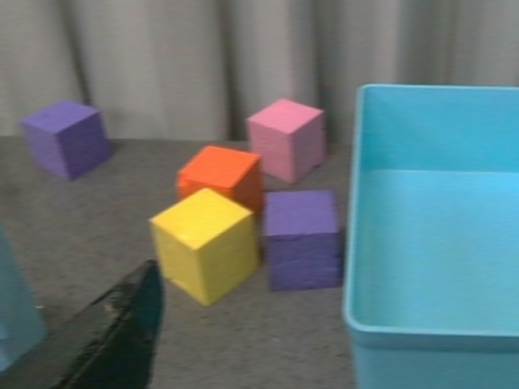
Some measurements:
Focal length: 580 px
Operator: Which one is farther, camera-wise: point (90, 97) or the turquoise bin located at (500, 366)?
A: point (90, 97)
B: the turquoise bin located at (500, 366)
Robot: A: point (90, 97)
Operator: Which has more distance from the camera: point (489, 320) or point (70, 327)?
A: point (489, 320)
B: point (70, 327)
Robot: A: point (489, 320)
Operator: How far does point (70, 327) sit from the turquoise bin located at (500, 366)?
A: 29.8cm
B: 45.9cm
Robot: A: 29.8cm
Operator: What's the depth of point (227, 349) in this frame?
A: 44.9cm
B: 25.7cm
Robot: A: 44.9cm
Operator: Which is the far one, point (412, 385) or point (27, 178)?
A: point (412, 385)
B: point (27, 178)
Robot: B: point (27, 178)
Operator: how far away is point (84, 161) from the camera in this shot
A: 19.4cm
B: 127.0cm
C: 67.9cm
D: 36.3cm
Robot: C: 67.9cm
